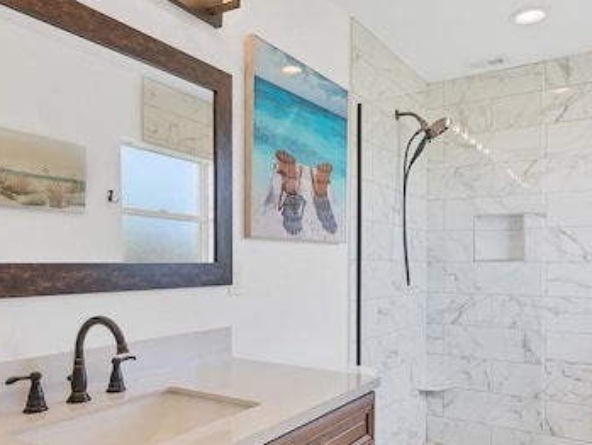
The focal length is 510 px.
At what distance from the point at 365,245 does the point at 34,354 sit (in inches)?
70.1

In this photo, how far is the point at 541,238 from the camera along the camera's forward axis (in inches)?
125

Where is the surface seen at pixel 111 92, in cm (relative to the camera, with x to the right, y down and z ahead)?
(-50, -35, 144)

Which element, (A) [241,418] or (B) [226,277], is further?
(B) [226,277]

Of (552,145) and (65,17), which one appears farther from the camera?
(552,145)

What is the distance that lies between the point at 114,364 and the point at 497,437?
281 centimetres

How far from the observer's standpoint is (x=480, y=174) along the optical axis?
11.1 ft

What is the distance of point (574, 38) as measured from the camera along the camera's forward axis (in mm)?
2928

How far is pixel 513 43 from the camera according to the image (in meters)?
2.99

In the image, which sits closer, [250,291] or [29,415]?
[29,415]

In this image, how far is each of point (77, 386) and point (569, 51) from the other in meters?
3.20

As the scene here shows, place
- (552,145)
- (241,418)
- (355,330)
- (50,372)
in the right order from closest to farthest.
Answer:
1. (241,418)
2. (50,372)
3. (355,330)
4. (552,145)

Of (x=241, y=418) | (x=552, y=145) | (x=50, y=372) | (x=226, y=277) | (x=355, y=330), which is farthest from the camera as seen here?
(x=552, y=145)

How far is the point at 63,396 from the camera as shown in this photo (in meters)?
1.21

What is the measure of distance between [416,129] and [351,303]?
1.42 metres

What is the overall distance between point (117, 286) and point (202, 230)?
37 centimetres

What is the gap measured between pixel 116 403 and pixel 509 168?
9.45ft

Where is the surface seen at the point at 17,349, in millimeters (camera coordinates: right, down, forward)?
(-634, 291, 1162)

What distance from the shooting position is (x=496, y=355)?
324 cm

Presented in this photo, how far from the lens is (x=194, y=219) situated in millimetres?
1653

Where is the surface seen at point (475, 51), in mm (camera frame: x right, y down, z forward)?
(1072, -1002, 3121)

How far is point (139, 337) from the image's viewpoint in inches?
56.6

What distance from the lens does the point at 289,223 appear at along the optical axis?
6.72 ft
